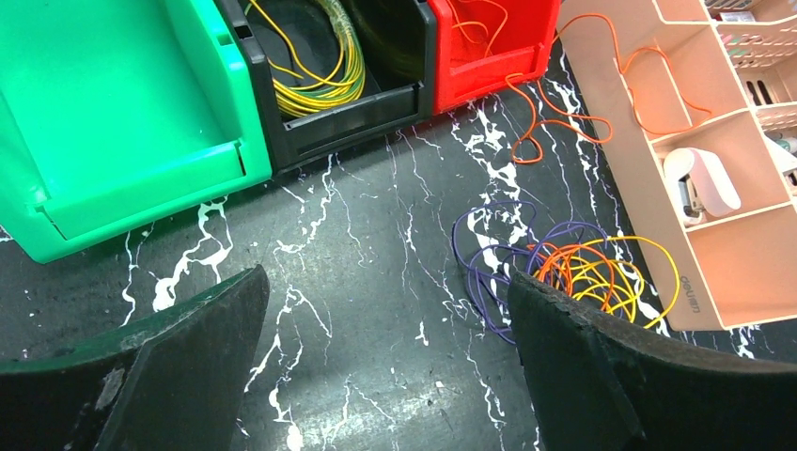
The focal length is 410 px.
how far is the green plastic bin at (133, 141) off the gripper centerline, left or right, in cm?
left 15.1
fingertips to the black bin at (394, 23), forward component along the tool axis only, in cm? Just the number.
19.3
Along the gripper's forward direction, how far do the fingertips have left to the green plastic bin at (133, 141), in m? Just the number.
0.112
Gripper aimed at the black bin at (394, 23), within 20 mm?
Yes
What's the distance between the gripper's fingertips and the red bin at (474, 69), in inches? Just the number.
7.9
